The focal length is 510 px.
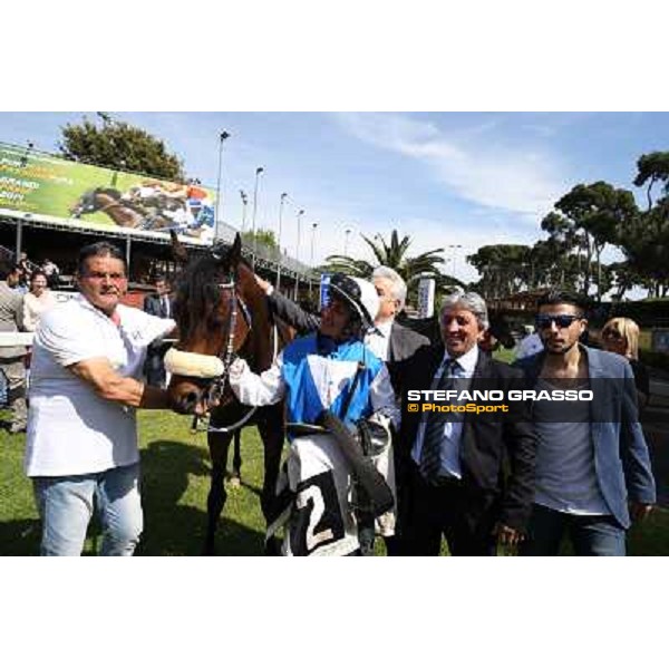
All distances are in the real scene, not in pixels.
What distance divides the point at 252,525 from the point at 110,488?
165 cm

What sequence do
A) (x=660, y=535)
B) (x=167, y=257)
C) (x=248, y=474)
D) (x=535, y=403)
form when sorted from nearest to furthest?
(x=535, y=403) < (x=167, y=257) < (x=660, y=535) < (x=248, y=474)

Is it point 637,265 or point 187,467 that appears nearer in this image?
point 637,265

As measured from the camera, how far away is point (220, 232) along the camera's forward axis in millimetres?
2848

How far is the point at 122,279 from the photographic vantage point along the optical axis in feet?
7.55

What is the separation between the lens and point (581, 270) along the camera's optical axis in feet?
9.16

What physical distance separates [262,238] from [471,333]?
1.35 metres

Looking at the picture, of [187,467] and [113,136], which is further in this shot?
[187,467]

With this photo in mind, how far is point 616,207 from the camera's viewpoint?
2684 mm

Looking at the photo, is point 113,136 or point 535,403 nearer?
point 535,403

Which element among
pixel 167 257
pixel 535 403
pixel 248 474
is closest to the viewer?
pixel 535 403

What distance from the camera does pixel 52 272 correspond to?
3.68 meters

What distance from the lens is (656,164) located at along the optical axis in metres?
2.52

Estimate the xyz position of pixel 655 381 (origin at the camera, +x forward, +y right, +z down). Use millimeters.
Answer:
(2705, 1707, 252)

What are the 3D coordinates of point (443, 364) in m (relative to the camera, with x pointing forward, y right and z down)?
(2.45, 0.52, 0.14)

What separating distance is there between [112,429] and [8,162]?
1.66 m

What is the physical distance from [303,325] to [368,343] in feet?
2.13

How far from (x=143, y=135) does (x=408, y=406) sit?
2077 mm

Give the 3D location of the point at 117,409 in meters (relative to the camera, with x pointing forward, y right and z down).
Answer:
(2.30, -0.98, 0.34)

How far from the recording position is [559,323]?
2.39 meters

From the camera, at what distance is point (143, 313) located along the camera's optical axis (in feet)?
8.36

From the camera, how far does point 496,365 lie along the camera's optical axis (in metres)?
2.43

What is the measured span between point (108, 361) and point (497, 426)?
177 cm
